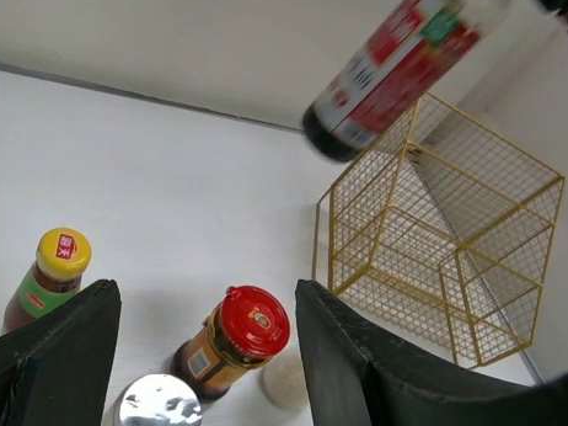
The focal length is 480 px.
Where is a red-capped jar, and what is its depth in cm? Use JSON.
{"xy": [245, 330], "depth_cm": 39.3}
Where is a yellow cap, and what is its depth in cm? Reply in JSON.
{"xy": [63, 250], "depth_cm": 29.7}
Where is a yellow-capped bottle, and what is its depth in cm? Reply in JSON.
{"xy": [52, 281], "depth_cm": 30.2}
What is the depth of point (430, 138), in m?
1.07
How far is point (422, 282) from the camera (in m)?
0.77
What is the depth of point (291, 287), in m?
0.64
